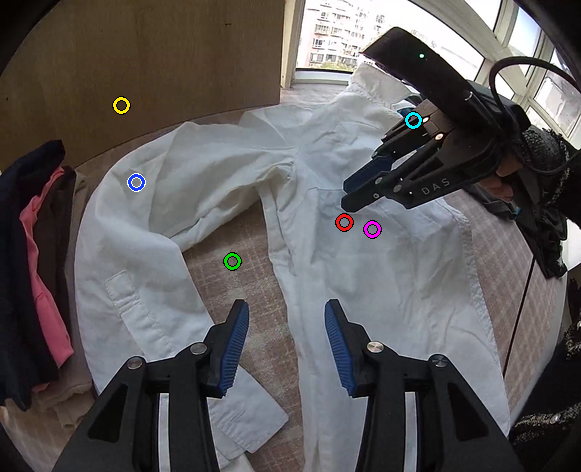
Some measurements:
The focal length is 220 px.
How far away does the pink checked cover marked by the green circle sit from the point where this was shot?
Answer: Roughly 18.6 centimetres.
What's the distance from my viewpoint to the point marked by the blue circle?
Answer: I'd say 16.5 centimetres.
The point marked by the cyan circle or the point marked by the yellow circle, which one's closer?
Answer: The point marked by the cyan circle is nearer.
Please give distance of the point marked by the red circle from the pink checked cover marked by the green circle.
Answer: That's roughly 10.3 centimetres.
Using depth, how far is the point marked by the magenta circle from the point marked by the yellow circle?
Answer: 38.9 centimetres or so.
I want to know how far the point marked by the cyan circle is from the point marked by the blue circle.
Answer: Around 24.5 centimetres.
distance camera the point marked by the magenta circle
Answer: Approximately 19.6 centimetres.
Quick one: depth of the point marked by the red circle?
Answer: Close to 19.5 centimetres.
